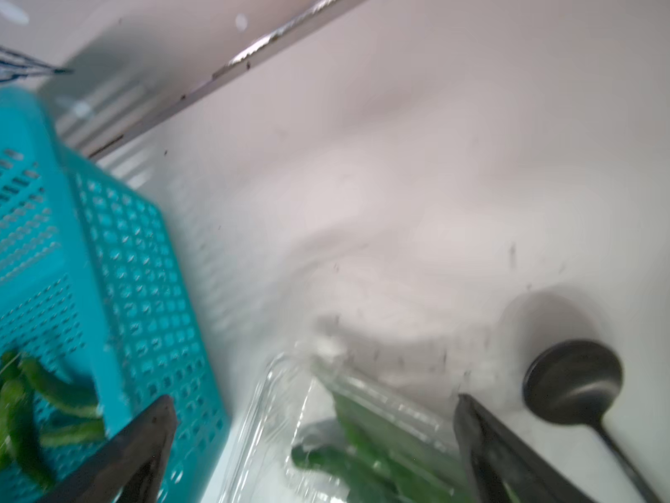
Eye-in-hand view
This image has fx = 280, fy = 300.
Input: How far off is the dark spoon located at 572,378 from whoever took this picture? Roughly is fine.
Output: 0.16 m.
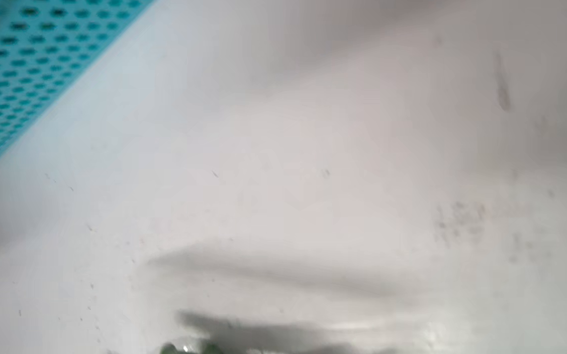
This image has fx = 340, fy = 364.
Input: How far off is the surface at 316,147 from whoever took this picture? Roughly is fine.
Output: 0.18 m.
